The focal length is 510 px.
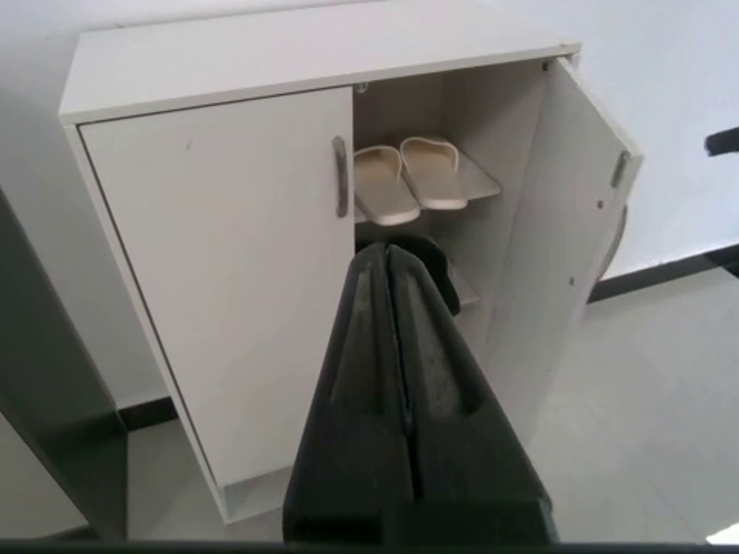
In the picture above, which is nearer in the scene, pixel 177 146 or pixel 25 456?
pixel 177 146

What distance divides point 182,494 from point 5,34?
81.3 cm

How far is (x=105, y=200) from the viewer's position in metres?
0.455

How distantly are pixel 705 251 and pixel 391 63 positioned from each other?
4.613 feet

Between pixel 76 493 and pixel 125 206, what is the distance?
1.628 ft

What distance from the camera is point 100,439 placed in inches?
34.49

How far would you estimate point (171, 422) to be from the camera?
1.069m

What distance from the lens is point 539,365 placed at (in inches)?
29.00

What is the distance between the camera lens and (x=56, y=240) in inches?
29.72

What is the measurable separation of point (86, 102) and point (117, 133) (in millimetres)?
34

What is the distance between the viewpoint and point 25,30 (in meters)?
0.587

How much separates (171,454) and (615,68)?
113.8 centimetres

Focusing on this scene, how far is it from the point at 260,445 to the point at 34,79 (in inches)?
23.52

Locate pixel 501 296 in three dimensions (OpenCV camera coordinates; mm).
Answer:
(196, 28, 786)

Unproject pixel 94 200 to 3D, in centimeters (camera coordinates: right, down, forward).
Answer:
(-24.6, -6.8, 44.5)

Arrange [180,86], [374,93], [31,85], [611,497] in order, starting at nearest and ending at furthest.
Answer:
[180,86] < [31,85] < [374,93] < [611,497]

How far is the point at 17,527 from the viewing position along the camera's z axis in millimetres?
712

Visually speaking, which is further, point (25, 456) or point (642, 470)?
point (642, 470)

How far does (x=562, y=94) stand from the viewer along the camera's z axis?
569mm

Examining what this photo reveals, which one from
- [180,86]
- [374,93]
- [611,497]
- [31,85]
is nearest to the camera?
[180,86]

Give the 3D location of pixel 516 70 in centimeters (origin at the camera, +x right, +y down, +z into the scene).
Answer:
(17.5, -24.9, 62.8)

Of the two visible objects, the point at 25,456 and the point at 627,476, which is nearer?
the point at 25,456

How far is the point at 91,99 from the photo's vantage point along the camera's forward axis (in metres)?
0.419
